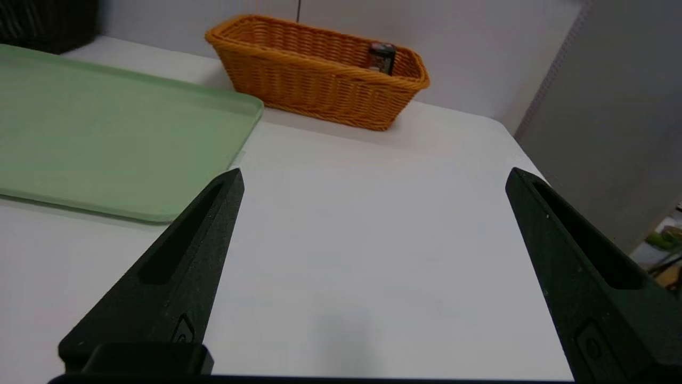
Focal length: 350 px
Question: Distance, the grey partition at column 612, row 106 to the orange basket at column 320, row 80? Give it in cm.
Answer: 61.2 cm

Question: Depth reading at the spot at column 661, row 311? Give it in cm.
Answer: 6.7 cm

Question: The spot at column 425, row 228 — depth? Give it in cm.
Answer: 33.9 cm

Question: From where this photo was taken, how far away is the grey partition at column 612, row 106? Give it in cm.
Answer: 67.9 cm

